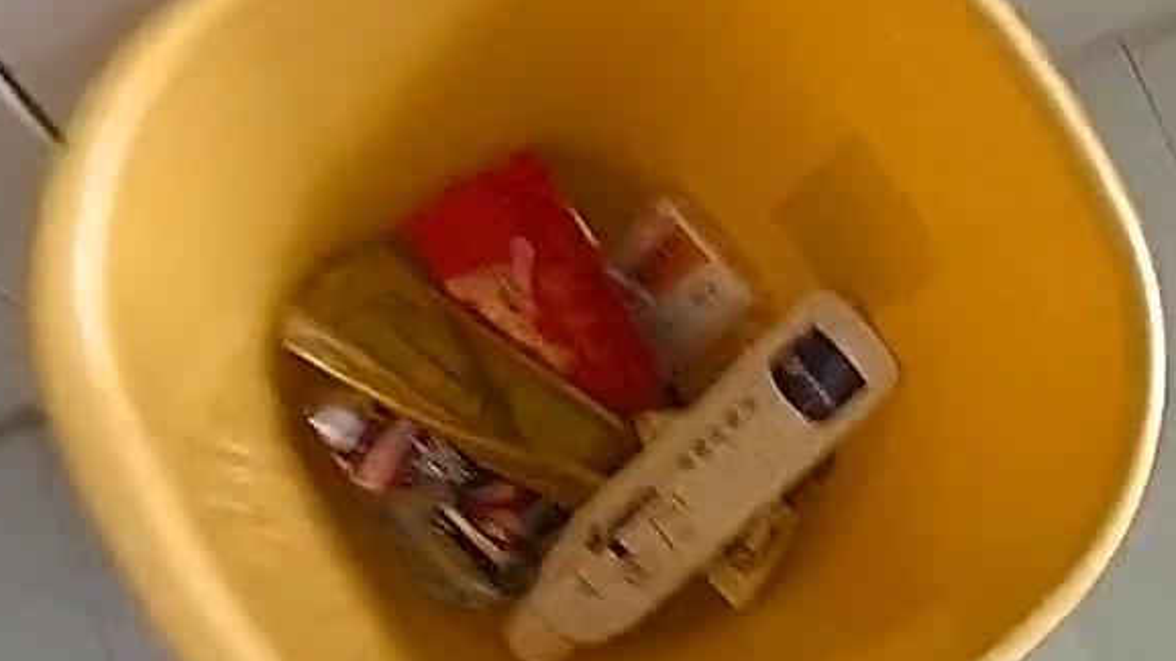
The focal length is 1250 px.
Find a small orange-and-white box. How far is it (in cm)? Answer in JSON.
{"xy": [685, 288], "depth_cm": 44.1}
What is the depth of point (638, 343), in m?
0.44
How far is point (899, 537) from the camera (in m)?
0.33
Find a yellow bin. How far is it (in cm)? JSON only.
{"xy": [1062, 390], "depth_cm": 27.3}
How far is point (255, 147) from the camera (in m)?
0.31
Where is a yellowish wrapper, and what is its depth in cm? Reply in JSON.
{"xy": [451, 380], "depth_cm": 41.7}
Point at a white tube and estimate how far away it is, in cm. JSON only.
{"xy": [706, 482], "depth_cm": 40.6}
